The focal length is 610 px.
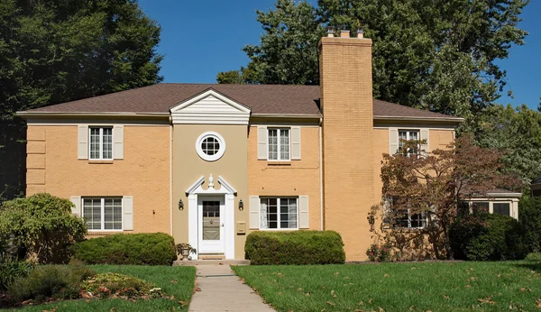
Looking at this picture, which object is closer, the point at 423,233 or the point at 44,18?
the point at 423,233

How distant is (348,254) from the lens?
22.8m

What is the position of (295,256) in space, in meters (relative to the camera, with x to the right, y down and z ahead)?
(0.84, 3.41, 20.73)

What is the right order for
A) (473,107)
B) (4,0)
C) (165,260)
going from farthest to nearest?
(473,107) → (4,0) → (165,260)

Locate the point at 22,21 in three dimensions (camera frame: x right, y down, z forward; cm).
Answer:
(-1172, -639, 2900)

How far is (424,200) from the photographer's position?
72.7 ft

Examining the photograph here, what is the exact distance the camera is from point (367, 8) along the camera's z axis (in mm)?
34500

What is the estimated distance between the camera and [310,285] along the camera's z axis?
13.5 meters

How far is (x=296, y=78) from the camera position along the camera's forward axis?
37.1 metres

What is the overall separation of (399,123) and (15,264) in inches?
614

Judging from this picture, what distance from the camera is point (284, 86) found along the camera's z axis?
27609 mm

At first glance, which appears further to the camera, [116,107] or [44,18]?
[44,18]

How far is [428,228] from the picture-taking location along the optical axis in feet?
77.4

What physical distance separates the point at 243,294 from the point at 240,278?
133 inches

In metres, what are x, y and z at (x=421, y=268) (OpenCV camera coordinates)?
(4.35, 3.23, 17.62)

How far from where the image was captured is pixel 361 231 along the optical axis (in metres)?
22.9

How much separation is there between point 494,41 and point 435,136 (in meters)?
15.3

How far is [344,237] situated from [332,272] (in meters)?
6.35

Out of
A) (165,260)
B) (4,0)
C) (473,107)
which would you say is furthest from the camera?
(473,107)

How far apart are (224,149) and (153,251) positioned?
186 inches

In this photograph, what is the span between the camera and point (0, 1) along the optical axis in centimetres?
2856

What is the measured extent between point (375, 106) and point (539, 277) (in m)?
11.7
